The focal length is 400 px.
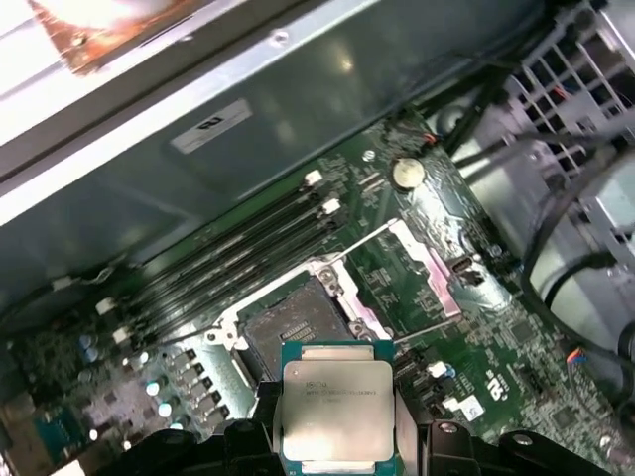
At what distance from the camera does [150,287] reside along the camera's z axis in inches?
9.77

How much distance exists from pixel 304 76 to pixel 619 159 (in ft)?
0.497

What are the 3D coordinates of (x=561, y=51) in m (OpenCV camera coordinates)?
(0.133, -0.103, 0.210)

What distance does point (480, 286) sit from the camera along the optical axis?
0.249 meters

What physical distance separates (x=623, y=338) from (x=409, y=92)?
0.649ft

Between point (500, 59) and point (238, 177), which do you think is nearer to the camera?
point (238, 177)

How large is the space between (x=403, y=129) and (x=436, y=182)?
4.1 centimetres

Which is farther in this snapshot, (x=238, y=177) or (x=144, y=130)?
(x=238, y=177)

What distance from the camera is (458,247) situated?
0.251 meters

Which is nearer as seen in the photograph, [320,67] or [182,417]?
[320,67]

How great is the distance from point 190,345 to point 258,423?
14.9 cm

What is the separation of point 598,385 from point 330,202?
212mm

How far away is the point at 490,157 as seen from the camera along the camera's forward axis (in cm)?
27.0

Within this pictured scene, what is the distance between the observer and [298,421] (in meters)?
0.150

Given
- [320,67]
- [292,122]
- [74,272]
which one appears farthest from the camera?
[74,272]

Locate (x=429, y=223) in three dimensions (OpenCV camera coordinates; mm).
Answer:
(73, -12, 252)

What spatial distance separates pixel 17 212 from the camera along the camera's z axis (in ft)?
0.339

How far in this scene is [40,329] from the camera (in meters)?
0.247

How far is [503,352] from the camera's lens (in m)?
0.246

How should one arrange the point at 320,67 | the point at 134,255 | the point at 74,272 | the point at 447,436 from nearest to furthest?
the point at 447,436 → the point at 320,67 → the point at 74,272 → the point at 134,255

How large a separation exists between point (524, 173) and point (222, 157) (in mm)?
206

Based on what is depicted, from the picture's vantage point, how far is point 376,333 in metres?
0.238

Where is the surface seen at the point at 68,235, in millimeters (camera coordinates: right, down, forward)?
(-104, -3, 164)
